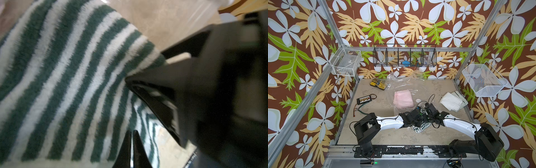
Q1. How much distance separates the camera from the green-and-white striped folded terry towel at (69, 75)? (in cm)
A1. The camera is 8.9 centimeters from the green-and-white striped folded terry towel at (69, 75).

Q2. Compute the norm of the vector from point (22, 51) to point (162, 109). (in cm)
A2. roughly 13.0 centimeters

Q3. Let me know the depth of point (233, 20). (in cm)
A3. I'd say 35.3 centimeters.

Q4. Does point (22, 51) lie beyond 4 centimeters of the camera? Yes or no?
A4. yes

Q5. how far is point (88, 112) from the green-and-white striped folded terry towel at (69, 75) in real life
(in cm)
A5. Best guess: 4.0 centimeters.

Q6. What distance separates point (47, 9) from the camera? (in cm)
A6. That's 7.6 centimeters.

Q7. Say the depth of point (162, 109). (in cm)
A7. Roughly 9.4 centimeters.

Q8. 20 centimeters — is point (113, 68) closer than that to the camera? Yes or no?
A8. yes

